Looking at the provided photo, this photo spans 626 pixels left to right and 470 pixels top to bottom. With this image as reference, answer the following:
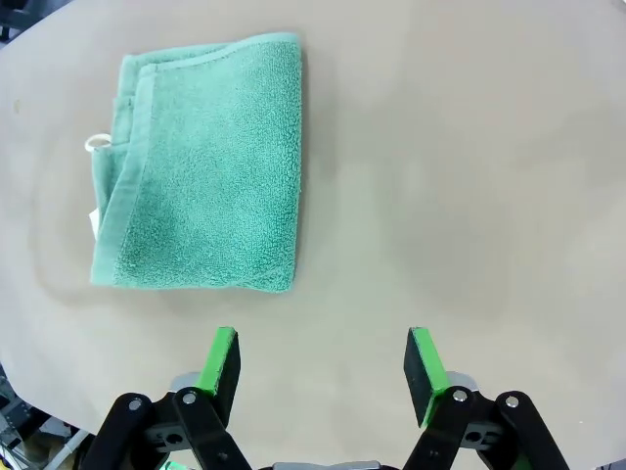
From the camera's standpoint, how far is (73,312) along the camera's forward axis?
36.9cm

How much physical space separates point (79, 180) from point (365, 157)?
0.293 meters

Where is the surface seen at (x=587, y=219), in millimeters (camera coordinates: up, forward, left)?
(19, 233, -226)

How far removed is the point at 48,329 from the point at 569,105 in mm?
651

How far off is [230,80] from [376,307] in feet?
0.721

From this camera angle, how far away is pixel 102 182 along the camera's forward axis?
291 millimetres

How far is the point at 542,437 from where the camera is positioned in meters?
0.069

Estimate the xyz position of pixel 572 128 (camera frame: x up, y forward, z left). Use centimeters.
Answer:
(9.0, 21.8, -20.4)

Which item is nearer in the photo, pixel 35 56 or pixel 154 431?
pixel 154 431

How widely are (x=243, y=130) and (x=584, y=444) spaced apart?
0.504 meters

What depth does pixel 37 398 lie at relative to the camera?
1.532 feet

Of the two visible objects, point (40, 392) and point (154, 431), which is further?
point (40, 392)

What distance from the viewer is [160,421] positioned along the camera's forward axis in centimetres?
8.9

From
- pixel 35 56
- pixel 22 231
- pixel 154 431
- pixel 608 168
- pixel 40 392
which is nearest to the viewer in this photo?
pixel 154 431

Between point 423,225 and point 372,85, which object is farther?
point 423,225

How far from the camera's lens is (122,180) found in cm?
28.7

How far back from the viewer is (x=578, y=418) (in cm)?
27.9

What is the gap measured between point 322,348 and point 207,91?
0.791ft

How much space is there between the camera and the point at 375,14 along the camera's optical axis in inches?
8.93

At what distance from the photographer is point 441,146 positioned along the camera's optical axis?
24.5 centimetres

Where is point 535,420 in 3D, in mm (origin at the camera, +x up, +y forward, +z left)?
(-48, 75, -60)

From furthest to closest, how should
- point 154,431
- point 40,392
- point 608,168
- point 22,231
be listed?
point 40,392, point 22,231, point 608,168, point 154,431

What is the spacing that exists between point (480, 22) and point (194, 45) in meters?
0.233
